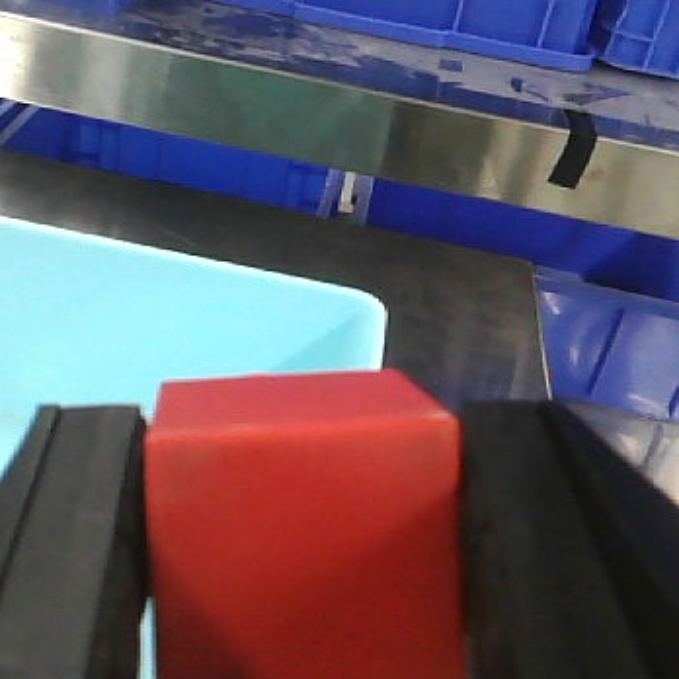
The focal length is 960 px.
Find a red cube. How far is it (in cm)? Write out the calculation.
Position in the image: (305, 490)
Opposite edges: (150, 546), (454, 537)
Apparent size = sqrt((454 - 150)**2 + (546 - 537)**2) = 304 px
Physical size ~ 3.1 cm
Depth = focal length * physical size / apparent size = 960 * 3.1 / 304 = 9.8 cm
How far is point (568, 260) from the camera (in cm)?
141.2
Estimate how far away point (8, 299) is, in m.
0.424
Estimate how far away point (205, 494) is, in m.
0.097
